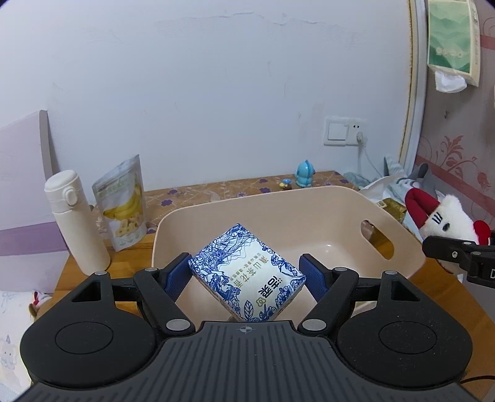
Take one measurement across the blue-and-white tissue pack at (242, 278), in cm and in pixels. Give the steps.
True span ≈ 4.5 cm
Edge pixels: (219, 302), (272, 249)
Span in the image = √((272 − 219)² + (302 − 249)²) = 75 px
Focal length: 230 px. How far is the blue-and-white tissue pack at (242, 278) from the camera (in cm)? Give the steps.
Distance = focal length × true span ÷ span in the image = 230 × 4.5 ÷ 75 = 13.8 cm
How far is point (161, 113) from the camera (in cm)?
51.3
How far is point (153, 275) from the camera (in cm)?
10.1
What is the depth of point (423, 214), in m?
0.186
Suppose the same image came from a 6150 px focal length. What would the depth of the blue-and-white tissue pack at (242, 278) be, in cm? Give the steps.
Distance = focal length × true span ÷ span in the image = 6150 × 4.5 ÷ 75 = 369.0 cm
